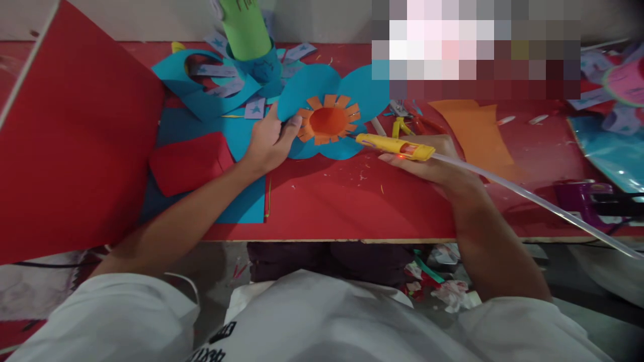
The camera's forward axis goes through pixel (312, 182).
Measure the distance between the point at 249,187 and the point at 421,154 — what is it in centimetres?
26.9

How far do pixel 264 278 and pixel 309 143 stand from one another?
41.9 cm

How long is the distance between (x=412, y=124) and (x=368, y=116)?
0.14 m

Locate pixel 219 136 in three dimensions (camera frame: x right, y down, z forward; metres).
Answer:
(-0.180, -0.118, 0.307)

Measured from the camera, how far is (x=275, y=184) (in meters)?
0.29

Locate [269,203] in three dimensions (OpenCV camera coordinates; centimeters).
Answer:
(-7.6, 4.8, 28.3)

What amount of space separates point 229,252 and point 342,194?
3.311 ft

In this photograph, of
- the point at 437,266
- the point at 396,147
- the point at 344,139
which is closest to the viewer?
the point at 396,147

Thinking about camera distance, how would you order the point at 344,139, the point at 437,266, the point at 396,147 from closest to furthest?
the point at 396,147 → the point at 344,139 → the point at 437,266

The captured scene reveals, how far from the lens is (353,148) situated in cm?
28.6

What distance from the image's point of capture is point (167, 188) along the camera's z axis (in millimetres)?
279

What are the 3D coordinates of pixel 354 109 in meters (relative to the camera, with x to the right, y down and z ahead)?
(0.058, -0.132, 0.218)

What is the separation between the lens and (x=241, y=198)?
281mm

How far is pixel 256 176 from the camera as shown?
25.0 centimetres

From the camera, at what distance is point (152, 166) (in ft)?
0.94

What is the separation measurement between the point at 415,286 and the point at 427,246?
47.9cm

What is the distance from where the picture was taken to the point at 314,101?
0.20 metres

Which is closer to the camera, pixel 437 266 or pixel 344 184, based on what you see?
pixel 344 184

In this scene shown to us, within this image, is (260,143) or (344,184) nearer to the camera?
(260,143)

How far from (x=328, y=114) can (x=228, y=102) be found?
8.35 inches

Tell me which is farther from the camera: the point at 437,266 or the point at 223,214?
the point at 437,266

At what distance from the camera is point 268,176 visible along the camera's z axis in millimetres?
294

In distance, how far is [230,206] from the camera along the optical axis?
277 mm
